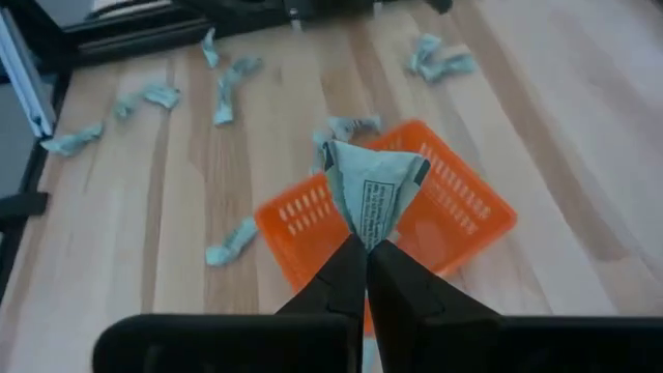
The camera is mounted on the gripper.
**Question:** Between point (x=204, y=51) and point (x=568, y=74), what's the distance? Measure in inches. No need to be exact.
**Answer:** 16 inches.

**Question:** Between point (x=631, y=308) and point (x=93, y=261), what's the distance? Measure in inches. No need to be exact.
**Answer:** 17 inches.

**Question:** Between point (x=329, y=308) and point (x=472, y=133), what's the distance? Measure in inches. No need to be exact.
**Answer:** 12 inches.

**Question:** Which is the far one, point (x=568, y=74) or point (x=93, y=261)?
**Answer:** Point (x=568, y=74).

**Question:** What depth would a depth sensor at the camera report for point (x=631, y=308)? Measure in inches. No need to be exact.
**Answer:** 9 inches.

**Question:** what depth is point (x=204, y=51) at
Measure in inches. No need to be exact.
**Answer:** 16 inches.

